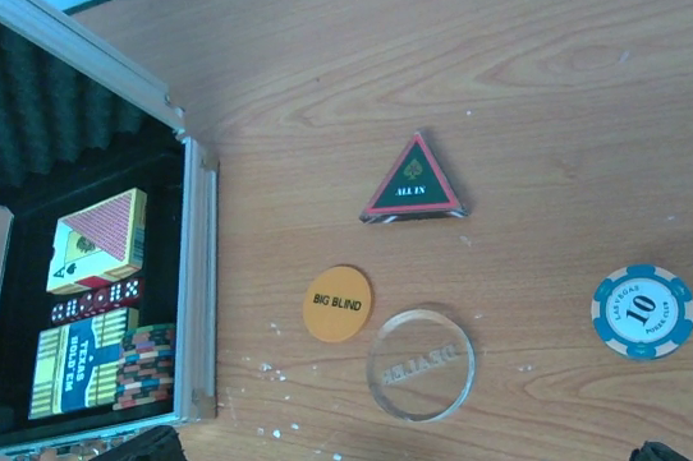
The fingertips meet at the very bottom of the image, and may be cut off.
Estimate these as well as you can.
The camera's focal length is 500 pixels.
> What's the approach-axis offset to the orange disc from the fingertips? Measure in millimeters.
That'd be 203 mm.
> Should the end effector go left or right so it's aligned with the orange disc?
I'm going with left.
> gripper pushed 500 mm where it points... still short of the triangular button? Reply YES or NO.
NO
